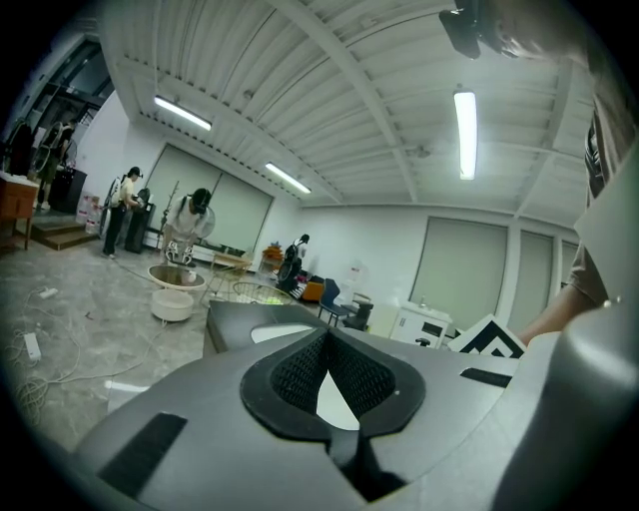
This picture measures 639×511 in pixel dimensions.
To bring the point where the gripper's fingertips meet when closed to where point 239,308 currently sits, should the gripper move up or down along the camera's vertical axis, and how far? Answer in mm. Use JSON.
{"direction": "down", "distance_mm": 164}

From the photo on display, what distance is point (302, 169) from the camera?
3.005 meters

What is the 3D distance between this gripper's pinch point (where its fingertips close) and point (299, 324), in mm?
572

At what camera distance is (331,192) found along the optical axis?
3.741 metres

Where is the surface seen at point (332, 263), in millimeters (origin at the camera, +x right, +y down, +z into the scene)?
(212, 236, 3906)

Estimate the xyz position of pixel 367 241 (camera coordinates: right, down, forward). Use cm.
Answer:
(102.0, -33.0, 349.2)

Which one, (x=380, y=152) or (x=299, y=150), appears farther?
(x=299, y=150)

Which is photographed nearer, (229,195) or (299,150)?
(299,150)

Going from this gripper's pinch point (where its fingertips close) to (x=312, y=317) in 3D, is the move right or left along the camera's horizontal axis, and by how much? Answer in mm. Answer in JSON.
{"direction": "left", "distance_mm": 73}

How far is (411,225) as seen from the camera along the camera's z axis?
2965mm

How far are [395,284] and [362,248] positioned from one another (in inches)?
44.94

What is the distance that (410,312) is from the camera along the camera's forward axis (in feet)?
6.789

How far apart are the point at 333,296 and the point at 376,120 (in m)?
2.603

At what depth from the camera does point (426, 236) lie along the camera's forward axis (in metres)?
2.747

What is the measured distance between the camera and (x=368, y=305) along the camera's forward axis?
1.835 feet

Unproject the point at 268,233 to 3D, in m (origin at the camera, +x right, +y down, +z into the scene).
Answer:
(-1.874, -0.725, 4.779)

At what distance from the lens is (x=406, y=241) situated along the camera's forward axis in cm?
295.8

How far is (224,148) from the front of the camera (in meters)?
2.941

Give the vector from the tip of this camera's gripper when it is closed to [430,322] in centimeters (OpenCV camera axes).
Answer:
(156.1, 95.7, 175.0)

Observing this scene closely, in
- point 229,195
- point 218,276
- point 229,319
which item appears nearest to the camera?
point 229,319

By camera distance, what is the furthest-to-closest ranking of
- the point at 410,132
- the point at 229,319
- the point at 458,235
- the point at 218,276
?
the point at 218,276, the point at 458,235, the point at 410,132, the point at 229,319

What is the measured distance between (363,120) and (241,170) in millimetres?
3724

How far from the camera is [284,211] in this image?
5006mm

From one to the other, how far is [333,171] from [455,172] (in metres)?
2.313

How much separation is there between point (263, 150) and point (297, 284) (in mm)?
3259

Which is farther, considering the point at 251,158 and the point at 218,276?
the point at 251,158

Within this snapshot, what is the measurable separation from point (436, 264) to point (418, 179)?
165.2cm
